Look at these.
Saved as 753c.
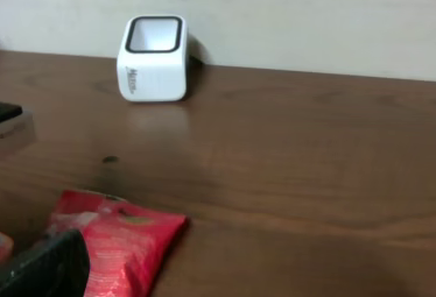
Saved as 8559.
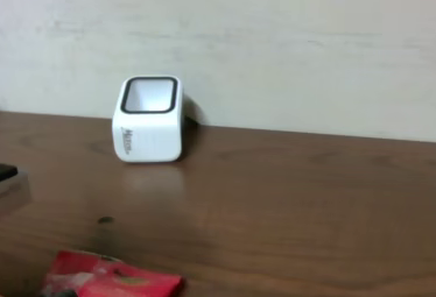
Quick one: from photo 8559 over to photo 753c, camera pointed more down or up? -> down
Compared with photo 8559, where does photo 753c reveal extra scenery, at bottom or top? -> bottom
